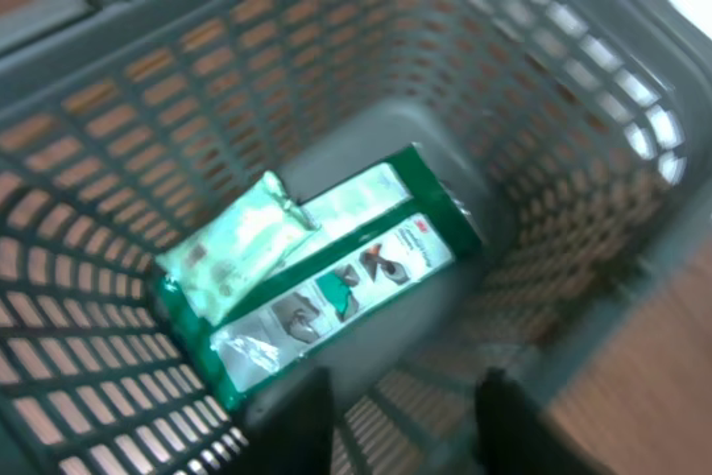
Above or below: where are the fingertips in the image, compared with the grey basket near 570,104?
below
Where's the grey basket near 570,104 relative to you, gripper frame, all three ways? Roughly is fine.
right 6 in, up 1 in, forward 12 in
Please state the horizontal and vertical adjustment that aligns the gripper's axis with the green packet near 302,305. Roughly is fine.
left 4 in, down 7 in
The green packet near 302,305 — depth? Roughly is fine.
16 in
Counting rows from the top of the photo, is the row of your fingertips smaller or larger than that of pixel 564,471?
smaller
